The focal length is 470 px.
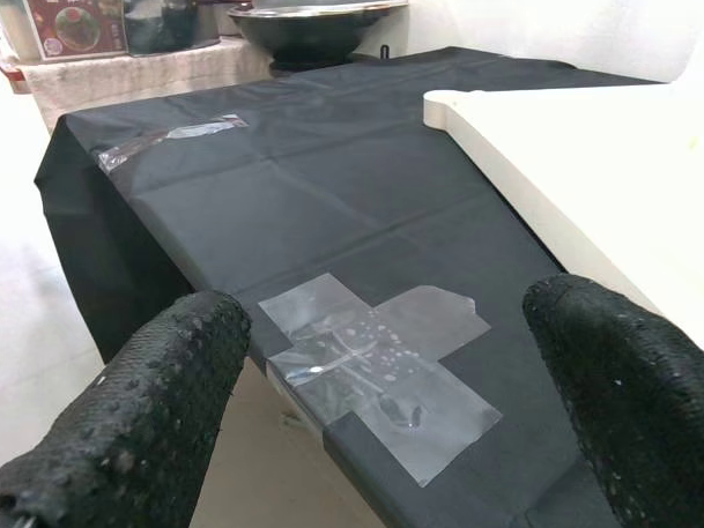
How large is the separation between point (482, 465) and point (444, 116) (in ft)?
1.443

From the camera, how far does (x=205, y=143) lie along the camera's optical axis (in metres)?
0.535

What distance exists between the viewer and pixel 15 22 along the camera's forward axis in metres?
1.044

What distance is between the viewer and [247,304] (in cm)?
30.1

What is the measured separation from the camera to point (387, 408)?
230mm

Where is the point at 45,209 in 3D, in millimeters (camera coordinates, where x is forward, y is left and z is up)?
(734, 477, 85)

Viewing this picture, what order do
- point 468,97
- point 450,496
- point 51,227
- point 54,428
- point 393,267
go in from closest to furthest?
1. point 54,428
2. point 450,496
3. point 393,267
4. point 468,97
5. point 51,227

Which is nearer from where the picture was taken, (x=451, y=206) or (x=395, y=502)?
(x=395, y=502)

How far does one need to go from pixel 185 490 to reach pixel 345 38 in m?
1.164

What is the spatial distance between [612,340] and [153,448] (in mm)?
71

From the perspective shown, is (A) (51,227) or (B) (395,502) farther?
(A) (51,227)

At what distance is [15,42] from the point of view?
1.060m

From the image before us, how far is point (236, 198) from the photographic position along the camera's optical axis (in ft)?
1.378

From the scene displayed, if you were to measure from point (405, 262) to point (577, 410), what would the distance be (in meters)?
0.251

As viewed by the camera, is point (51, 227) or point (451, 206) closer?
point (451, 206)

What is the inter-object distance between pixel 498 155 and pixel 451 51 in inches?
28.06

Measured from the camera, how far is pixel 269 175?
46.1cm

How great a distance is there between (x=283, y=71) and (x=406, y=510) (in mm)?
1089

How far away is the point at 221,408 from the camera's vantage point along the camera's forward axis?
0.089 m

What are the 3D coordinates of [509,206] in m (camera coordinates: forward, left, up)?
(0.402, -0.136, 0.050)

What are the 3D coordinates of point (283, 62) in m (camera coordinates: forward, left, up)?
(1.138, 0.165, 0.487)

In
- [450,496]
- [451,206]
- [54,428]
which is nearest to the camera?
[54,428]

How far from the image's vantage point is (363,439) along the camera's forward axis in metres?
0.217
